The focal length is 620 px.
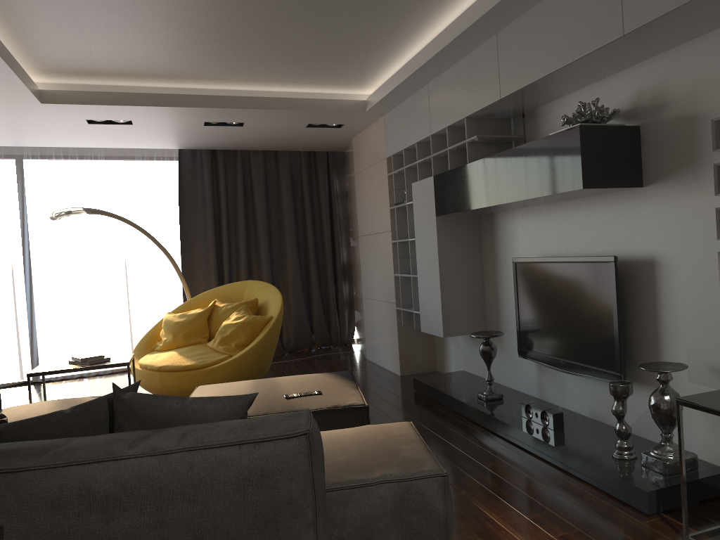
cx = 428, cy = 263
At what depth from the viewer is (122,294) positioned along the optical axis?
281 inches

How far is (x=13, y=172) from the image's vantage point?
666 centimetres

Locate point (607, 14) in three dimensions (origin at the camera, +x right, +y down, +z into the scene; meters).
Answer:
(0.82, -1.14, 2.83)

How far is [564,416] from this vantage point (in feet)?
12.6

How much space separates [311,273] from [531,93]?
474 cm

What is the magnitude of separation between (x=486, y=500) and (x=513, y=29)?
2586mm

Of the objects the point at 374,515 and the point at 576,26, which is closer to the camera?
the point at 374,515

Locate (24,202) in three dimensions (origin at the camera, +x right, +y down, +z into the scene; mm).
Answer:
(-4396, -664, 6735)

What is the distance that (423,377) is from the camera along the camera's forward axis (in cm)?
528

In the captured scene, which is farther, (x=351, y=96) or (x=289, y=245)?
(x=289, y=245)

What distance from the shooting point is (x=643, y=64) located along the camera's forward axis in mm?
3172

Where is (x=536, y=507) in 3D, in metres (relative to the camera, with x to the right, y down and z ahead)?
(0.49, 1.11, 2.82)

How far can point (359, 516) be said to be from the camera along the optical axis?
2.19 meters

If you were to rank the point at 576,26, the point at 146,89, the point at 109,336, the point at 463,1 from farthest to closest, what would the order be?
1. the point at 109,336
2. the point at 146,89
3. the point at 463,1
4. the point at 576,26

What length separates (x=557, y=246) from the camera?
13.1 ft

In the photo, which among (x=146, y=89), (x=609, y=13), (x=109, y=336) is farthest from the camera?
(x=109, y=336)

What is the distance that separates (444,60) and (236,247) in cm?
416

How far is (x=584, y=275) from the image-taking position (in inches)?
139

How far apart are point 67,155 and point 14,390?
260 centimetres

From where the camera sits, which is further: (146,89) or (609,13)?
(146,89)

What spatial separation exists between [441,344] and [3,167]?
5059 mm

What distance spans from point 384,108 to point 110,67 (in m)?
2.22

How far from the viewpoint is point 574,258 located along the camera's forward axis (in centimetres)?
360
